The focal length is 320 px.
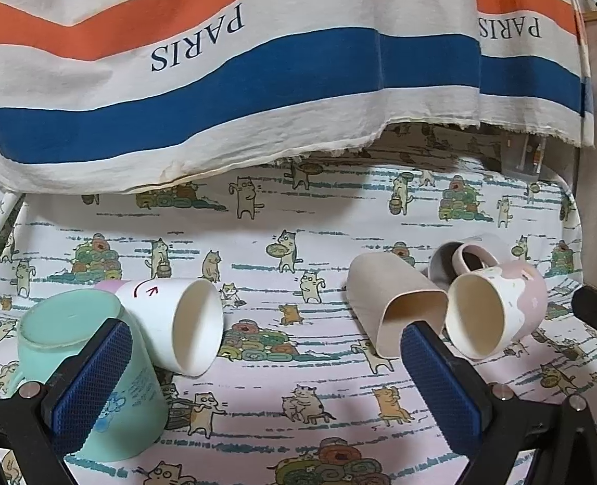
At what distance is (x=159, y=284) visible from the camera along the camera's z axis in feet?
0.737

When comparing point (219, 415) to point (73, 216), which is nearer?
point (219, 415)

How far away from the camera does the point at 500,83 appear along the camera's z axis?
386 millimetres

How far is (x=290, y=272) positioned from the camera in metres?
0.399

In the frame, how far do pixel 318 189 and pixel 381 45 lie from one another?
19.0cm

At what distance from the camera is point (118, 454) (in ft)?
0.467

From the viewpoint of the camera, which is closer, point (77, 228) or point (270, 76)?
point (270, 76)

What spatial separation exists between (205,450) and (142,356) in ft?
0.242

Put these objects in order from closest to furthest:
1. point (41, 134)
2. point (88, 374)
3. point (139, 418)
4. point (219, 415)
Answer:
point (88, 374) < point (139, 418) < point (219, 415) < point (41, 134)

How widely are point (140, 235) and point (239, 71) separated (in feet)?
0.762

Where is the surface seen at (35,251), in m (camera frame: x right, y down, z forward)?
(-0.352, 0.016, 0.324)

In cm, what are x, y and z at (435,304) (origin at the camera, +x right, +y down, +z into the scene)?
(13.0, 5.9, 28.1)

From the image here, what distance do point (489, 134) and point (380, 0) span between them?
1.368 ft

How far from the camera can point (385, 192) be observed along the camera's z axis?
1.298 ft

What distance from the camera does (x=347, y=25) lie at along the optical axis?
0.792 feet

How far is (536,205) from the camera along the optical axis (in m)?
0.436

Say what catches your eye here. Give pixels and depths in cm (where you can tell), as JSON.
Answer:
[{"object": "mint green cup", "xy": [140, 410], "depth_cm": 15.5}, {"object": "beige square cup", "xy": [396, 311], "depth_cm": 32.1}, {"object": "cat-print cloth", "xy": [266, 428], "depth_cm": 19.3}, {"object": "white paper cup", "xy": [177, 324]}]

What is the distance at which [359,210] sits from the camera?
398 mm
